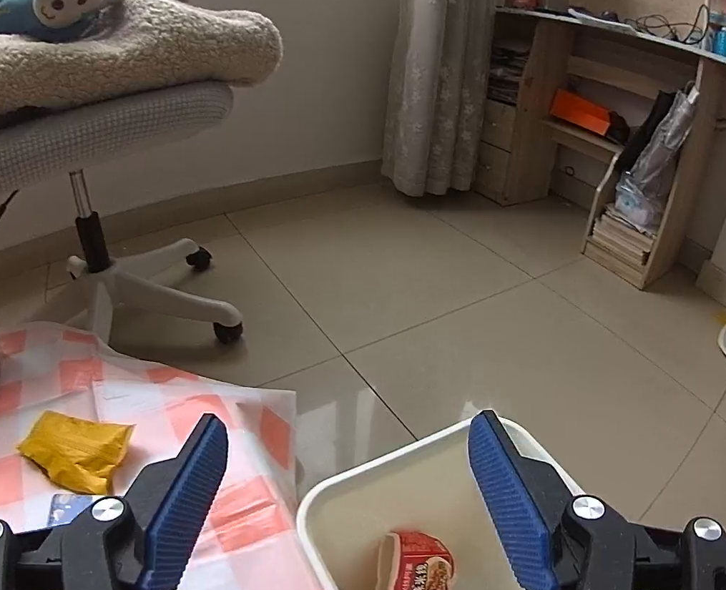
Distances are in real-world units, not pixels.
Let me check the distance from the spot at (189, 415) to the spot at (264, 214). Tell me briefly.
About 104.9 cm, straight-line.
For this image, determine the depth of the spot at (310, 83). Tell me briefly.
Roughly 130.2 cm from the viewpoint.
As seen in the photo, which lies farther from the camera: the spot at (632, 194) or the spot at (264, 214)? Tell me briefly.
The spot at (264, 214) is deeper.
Guess how far the spot at (279, 6) is from the lens. Tell me briefly.
The spot at (279, 6) sits about 111.0 cm away.
Compare the depth of the spot at (189, 415) and the spot at (437, 314). Which is farther? Tell me briefly.
Farther: the spot at (437, 314)
Let me know whether the spot at (240, 64) is farther from the camera than 100 cm.
no
